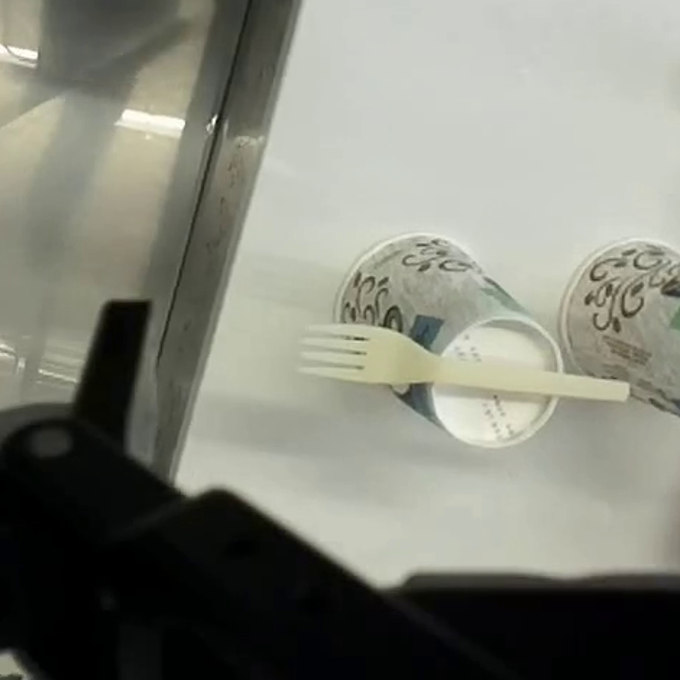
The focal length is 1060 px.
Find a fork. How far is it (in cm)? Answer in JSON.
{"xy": [359, 353], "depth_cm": 45.0}
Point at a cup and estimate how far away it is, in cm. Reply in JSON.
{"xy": [423, 291], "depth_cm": 49.3}
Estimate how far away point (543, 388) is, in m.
0.457
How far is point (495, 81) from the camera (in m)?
0.548
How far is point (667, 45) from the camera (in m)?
0.558
